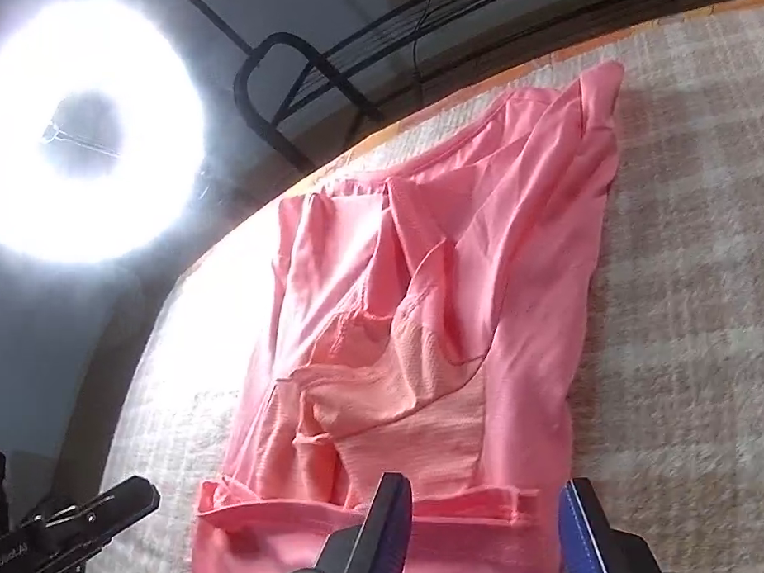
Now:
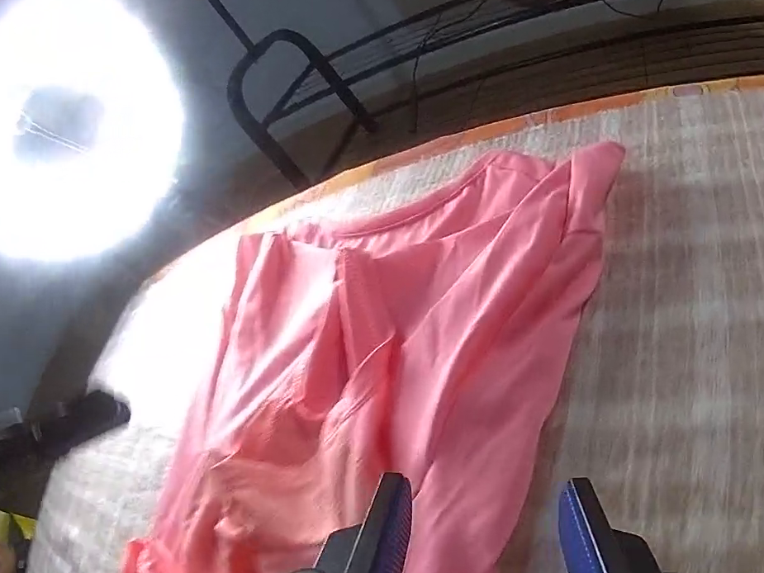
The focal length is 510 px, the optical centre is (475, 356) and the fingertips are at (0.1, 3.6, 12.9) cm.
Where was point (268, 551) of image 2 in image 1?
[351, 435]
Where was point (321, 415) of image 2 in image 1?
[388, 316]
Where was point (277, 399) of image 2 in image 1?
[343, 312]
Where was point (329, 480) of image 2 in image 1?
[403, 363]
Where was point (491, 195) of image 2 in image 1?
[513, 123]
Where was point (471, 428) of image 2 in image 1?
[528, 288]
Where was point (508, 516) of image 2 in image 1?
[572, 352]
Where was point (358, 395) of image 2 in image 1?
[421, 288]
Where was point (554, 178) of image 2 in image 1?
[567, 94]
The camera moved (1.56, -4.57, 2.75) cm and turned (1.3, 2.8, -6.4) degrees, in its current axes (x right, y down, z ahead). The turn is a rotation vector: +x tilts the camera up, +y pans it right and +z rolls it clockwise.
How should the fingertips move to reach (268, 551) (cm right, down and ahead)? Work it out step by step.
Match in image 1: (351, 435)
Lens distortion: too large to triangulate
Depth ≈ 18.9 cm
Right of the camera ≈ -8.6 cm
Down from the camera ≈ 8.1 cm
Offset = (right, down, depth) − fingertips = (-8.6, 8.1, 18.9) − (0.1, 3.6, 12.9) = (-8.7, 4.5, 6.0) cm
Between the fingers? no
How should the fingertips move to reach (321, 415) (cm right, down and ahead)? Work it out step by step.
Match in image 1: (388, 316)
Lens distortion: small
With the camera's turn undone = (388, 316) rotated by (-1.3, -2.8, 6.4) degrees = (367, 316)
Shift in y = 316 − 415 = -99 px
Pixels from centre = 316 − 356 = -40 px
Depth = (focal length × move down − pixels from centre × move ahead) ÷ shift = (510 × (-4.57) − (-40) × 2.75) ÷ (-99) = (-2330.7 − (-110)) ÷ (-99) = -2220.7 ÷ (-99) = 22.4 cm
Right of the camera ≈ -7.0 cm
Down from the camera ≈ 2.7 cm
Offset = (right, down, depth) − fingertips = (-7.0, 2.7, 22.4) − (0.1, 3.6, 12.9) = (-7.1, -0.9, 9.5) cm
Between the fingers? no
